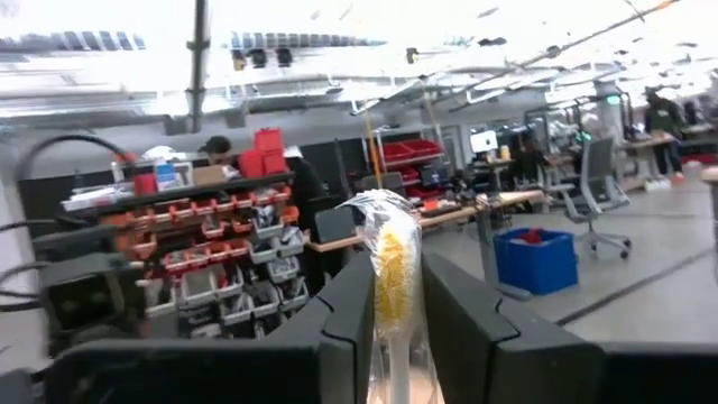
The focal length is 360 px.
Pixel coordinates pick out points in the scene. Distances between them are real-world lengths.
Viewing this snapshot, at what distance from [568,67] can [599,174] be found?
9.174ft

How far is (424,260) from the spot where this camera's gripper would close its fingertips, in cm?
1.2

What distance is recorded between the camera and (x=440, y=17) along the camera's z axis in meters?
4.242

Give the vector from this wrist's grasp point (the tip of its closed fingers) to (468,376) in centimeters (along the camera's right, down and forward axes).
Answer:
(1.0, 1.5, -4.0)

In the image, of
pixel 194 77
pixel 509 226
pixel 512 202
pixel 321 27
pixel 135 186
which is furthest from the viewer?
pixel 321 27

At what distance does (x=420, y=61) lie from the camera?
4986 mm

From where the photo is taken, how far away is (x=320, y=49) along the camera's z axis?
442.2 centimetres

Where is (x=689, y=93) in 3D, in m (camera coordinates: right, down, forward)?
(4.563, -1.522, 4.976)

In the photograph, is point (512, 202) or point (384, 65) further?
point (384, 65)

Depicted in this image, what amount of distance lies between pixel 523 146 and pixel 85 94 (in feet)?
17.631

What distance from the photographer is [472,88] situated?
17.536ft

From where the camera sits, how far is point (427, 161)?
5079mm

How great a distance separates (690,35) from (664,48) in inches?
12.21

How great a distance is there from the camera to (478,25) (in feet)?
14.704

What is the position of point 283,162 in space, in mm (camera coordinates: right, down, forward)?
(-460, -241, 2126)

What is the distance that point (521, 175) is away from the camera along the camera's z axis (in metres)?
4.847

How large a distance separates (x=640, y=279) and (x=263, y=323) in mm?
2635

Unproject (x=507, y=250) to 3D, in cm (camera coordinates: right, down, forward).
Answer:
(113.5, 37.0, 279.7)

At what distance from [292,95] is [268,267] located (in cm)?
337.8

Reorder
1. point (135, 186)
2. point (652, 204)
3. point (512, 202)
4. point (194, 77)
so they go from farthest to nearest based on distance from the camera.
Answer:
point (652, 204), point (194, 77), point (512, 202), point (135, 186)

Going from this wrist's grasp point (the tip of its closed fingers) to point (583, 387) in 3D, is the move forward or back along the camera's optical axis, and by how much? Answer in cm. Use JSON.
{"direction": "back", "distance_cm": 7.1}

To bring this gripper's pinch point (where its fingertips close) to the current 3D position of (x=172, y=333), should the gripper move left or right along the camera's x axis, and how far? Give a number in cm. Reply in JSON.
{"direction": "left", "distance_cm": 15.5}

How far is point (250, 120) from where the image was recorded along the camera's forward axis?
4884mm

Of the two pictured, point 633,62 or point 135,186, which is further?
point 633,62

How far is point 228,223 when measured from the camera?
2.020 m

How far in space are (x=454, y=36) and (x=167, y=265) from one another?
171.09 inches

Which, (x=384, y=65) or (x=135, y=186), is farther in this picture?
(x=384, y=65)
